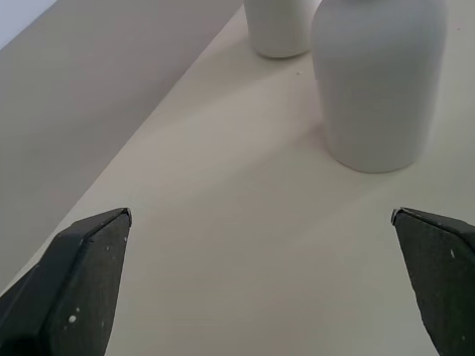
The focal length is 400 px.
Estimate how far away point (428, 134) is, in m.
0.257
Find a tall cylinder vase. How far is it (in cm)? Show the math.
Location: (380, 23)
Edges: (314, 61), (441, 61)
Size in pixels = 441 − 314 = 127 px
Actual size ≈ 6.5 cm
Depth = focal length × actual size ÷ size in pixels = 400 × 6.5 ÷ 127 = 20.5 cm
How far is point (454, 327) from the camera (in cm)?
7.8
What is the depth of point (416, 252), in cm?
9.5
